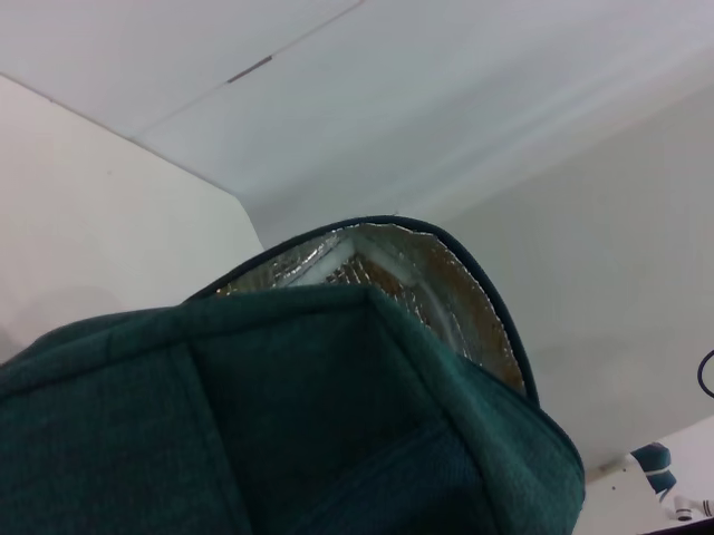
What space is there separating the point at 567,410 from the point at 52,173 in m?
1.190

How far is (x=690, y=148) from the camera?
1.337 metres

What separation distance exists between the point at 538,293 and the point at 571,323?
0.089m

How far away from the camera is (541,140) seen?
1.159 m

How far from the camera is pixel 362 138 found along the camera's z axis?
0.807m

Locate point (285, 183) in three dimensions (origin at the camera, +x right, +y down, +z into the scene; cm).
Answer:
(-8.1, -10.9, 84.2)

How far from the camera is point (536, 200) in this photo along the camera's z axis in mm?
1386

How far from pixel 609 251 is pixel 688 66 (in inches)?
15.44

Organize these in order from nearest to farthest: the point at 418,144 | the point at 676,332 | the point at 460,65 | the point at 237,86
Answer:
the point at 237,86
the point at 460,65
the point at 418,144
the point at 676,332

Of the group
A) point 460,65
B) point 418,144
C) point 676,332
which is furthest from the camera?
point 676,332

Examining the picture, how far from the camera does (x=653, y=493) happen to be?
1515 millimetres

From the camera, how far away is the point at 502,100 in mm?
881

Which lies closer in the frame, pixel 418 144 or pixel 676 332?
pixel 418 144

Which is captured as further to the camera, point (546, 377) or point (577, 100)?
point (546, 377)

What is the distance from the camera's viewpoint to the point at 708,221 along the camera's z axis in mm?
1336

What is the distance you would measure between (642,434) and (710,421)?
0.527ft

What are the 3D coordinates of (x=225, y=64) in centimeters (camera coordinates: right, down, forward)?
(-9.7, -16.2, 53.4)

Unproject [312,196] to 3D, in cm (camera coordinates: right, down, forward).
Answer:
(-5.1, -10.3, 93.7)

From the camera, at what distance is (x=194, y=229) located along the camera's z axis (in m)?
0.643

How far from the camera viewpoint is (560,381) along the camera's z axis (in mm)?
1388

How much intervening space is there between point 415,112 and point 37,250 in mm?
505

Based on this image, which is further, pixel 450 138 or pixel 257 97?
pixel 450 138

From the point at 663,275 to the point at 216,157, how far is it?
100.8cm
